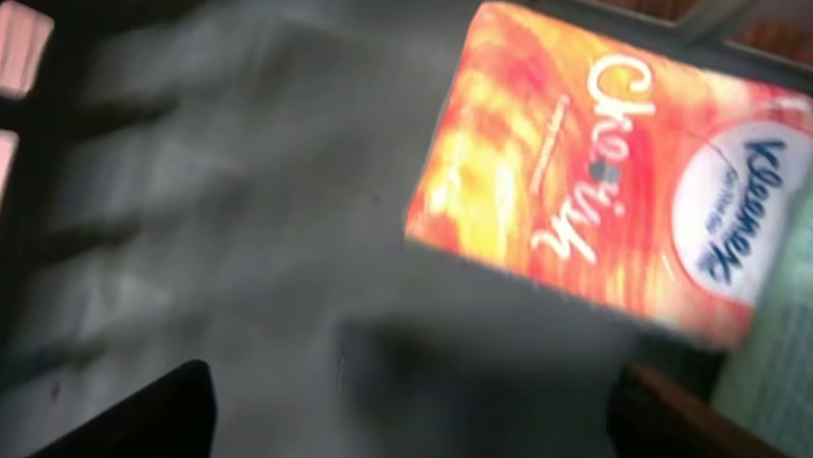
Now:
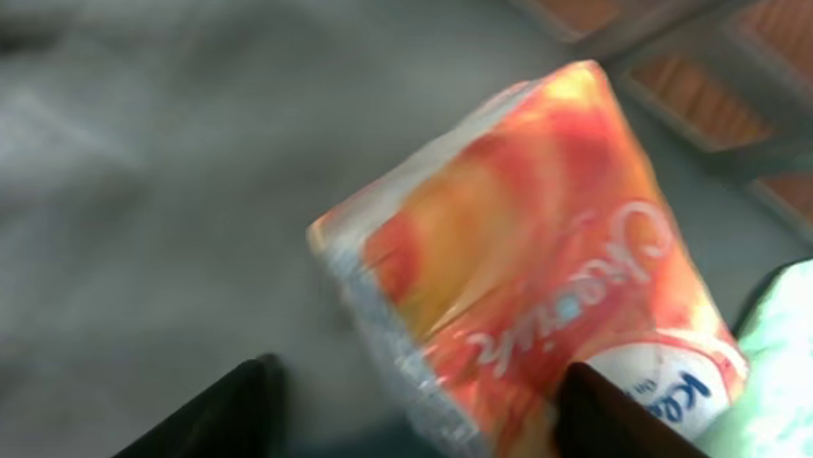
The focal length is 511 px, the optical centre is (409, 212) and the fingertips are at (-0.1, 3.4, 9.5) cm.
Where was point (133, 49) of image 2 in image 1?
[223, 94]
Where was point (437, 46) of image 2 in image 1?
[417, 21]
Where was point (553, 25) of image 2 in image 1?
out of view
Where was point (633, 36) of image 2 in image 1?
out of view
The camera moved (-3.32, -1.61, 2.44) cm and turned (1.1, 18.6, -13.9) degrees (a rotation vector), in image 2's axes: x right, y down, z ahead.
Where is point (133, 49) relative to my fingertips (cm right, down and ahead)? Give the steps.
Match in image 1: (223, 94)
Lens distortion: small
Without the rotation = (223, 94) rotated by (-1.1, -18.6, 13.9) degrees = (48, 12)
Parallax in x = 48 - 133 = -85 px
Pixels from centre = 48 - 409 = -361 px
Depth = (focal length * move right - pixels from centre * move ahead) / parallax = (511 * (-3.32) - (-361) * 2.44) / (-85) = (-1696.52 - (-880.84)) / (-85) = -815.68 / (-85) = 9.6 cm
Right of the camera = (x - centre x) * depth / focal length = (133 - 409) * 9.6 / 511 = -5.2 cm
Down from the camera = (y - centre y) * depth / focal length = (49 - 212) * 9.6 / 511 = -3.1 cm
From the fingertips = (right, down, depth) - fingertips = (-5.2, -3.1, 9.6) - (-0.1, 3.4, 9.5) = (-5.1, -6.5, 0.1) cm
Would closing now pinch that exact spot? no
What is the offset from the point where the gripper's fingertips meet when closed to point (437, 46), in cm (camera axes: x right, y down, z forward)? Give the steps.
Match in image 1: (417, 21)
Lens distortion: small
Without the rotation = (417, 21) rotated by (-1.1, -18.6, 13.9) degrees = (295, 13)
Parallax in x = 295 - 437 = -142 px
Pixels from centre = 295 - 409 = -114 px
Depth = (focal length * move right - pixels from centre * move ahead) / parallax = (511 * (-3.32) - (-114) * 2.44) / (-142) = (-1696.52 - (-278.16)) / (-142) = -1418.36 / (-142) = 10.0 cm
Right of the camera = (x - centre x) * depth / focal length = (437 - 409) * 10.0 / 511 = 0.5 cm
Down from the camera = (y - centre y) * depth / focal length = (46 - 212) * 10.0 / 511 = -3.2 cm
From the fingertips = (right, down, depth) - fingertips = (0.5, -3.2, 10.0) - (-0.1, 3.4, 9.5) = (0.6, -6.6, 0.5) cm
Would closing now pinch that exact spot? no
